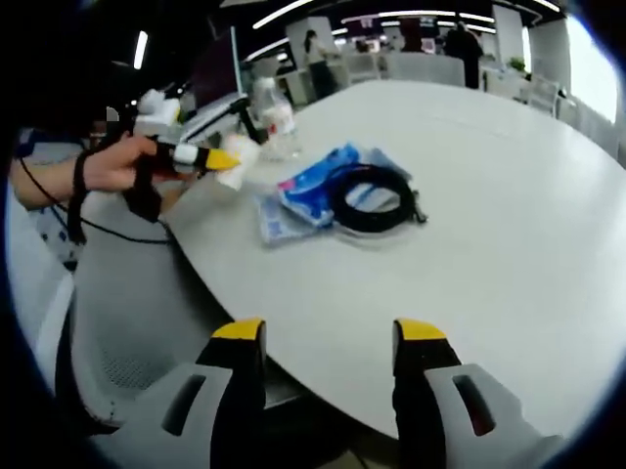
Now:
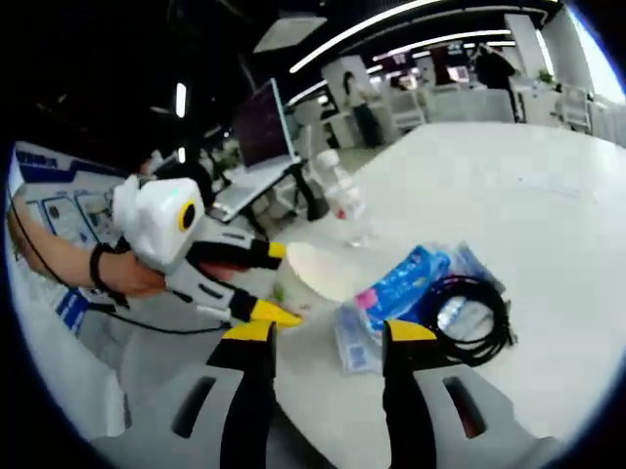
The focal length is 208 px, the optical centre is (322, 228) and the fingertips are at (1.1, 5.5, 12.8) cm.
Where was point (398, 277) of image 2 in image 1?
[315, 171]
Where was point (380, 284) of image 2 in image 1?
[298, 176]
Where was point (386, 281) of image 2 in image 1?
[305, 174]
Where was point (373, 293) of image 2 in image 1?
[292, 182]
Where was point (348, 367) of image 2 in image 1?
[265, 236]
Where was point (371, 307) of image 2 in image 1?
[289, 190]
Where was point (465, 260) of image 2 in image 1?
[374, 156]
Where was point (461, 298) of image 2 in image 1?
[368, 184]
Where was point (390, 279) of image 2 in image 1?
[308, 172]
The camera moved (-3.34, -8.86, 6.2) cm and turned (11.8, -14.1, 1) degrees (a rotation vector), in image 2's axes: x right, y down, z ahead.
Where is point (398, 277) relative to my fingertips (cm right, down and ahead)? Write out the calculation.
In image 1: (315, 171)
Lens distortion: too large to triangulate
Estimated depth ≈ 25.4 cm
Right of the camera ≈ 10.0 cm
Down from the camera ≈ 6.5 cm
Offset = (right, down, depth) - fingertips = (10.0, 6.5, 25.4) - (1.1, 5.5, 12.8) = (8.9, 1.0, 12.6) cm
Would the fingertips close on that exact spot? no
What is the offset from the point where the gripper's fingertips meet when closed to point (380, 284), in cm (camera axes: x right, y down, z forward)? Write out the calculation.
In image 1: (298, 176)
Lens distortion: too large to triangulate
Estimated depth ≈ 25.7 cm
Right of the camera ≈ 7.5 cm
Down from the camera ≈ 7.3 cm
Offset = (right, down, depth) - fingertips = (7.5, 7.3, 25.7) - (1.1, 5.5, 12.8) = (6.4, 1.8, 12.9) cm
Would the fingertips close on that exact spot? no
